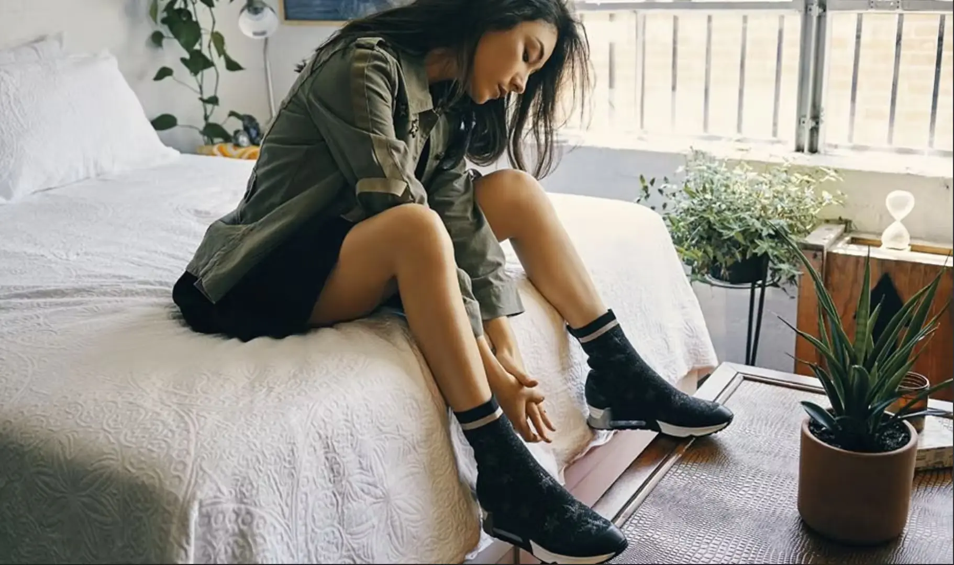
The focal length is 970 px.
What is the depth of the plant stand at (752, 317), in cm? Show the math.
Edges: (751, 257), (751, 365)
Physical span ≈ 27.3 cm
Apparent span = 365 − 257 = 108 px
Depth = focal length × physical span / apparent span = 970 × 27.3 / 108 = 245.2 cm
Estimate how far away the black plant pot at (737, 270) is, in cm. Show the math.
Edges: (710, 275), (768, 265)
Physical span ≈ 14.3 cm
Apparent span = √((768 − 710)² + (275 − 265)²) = 59 px
Depth = focal length × physical span / apparent span = 970 × 14.3 / 59 = 235.1 cm
